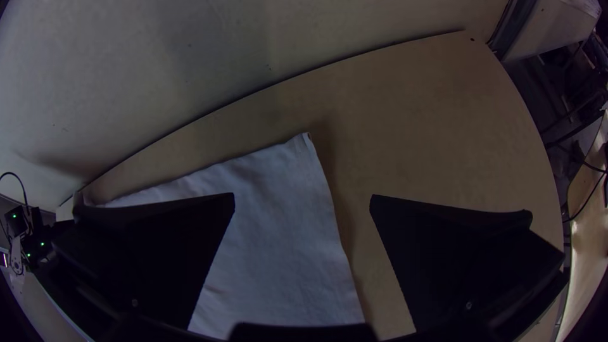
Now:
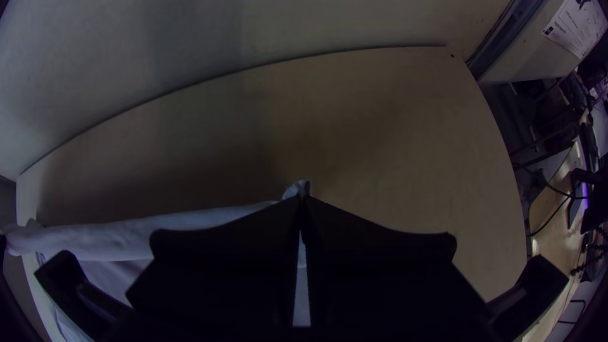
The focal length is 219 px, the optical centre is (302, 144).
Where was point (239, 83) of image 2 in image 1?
[261, 101]
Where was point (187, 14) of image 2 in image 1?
[197, 45]
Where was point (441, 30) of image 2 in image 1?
[456, 13]
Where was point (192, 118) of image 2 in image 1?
[221, 142]
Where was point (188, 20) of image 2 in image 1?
[199, 50]
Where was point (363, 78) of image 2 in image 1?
[384, 79]
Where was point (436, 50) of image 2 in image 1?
[454, 37]
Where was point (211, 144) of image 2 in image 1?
[241, 165]
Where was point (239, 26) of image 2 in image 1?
[250, 46]
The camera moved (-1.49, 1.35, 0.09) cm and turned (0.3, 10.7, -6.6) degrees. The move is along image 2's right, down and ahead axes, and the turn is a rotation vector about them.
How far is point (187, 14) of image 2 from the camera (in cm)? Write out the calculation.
Match in image 1: (197, 45)
Lens distortion: too large to triangulate
Depth ≈ 16.1 cm
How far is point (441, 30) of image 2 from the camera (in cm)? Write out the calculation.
Match in image 1: (456, 13)
Lens distortion: too large to triangulate
Depth ≈ 24.4 cm
